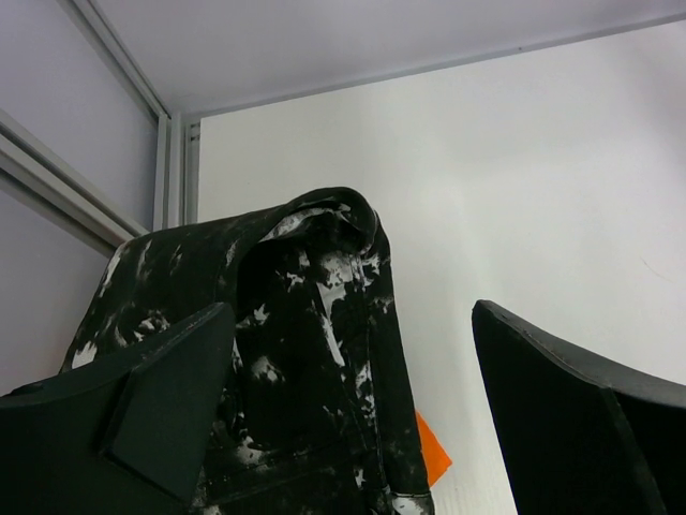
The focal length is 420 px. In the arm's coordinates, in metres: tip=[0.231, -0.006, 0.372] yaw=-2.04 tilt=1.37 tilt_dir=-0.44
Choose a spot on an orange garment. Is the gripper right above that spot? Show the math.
Orange garment: at (436, 461)
Spot straight below the gripper: (386, 404)
Offset right in the picture ≈ 0.037 m
Offset up in the picture ≈ -0.038 m
Picture right, in the arm's axes = (cos(yaw), sin(yaw)) = (cos(-2.04), sin(-2.04)) = (-0.452, -0.892)
Picture up, in the arm's axes = (-sin(yaw), cos(yaw)) = (0.892, -0.452)
Move = offset right × picture right + offset up × picture up = 0.037 × (-0.452, -0.892) + (-0.038) × (0.892, -0.452) = (-0.051, -0.016) m
New position = tip + move = (0.231, -0.006) + (-0.051, -0.016) = (0.180, -0.022) m
Distance to move = √((-0.051)² + (-0.016)²) = 0.053 m
Lined up (within 0.02 m)? 0.053 ≥ 0.02, so no
